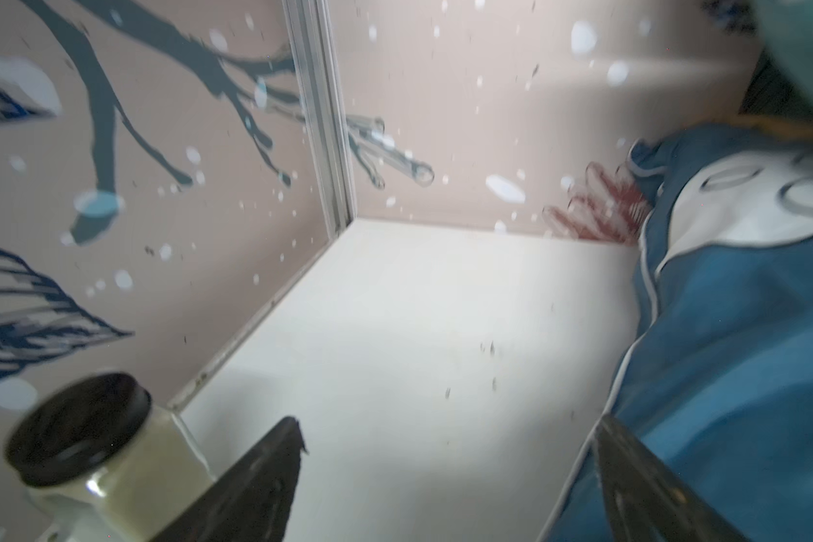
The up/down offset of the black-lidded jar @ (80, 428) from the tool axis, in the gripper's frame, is 4.1 cm down.
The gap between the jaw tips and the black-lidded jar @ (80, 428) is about 16.4 cm.
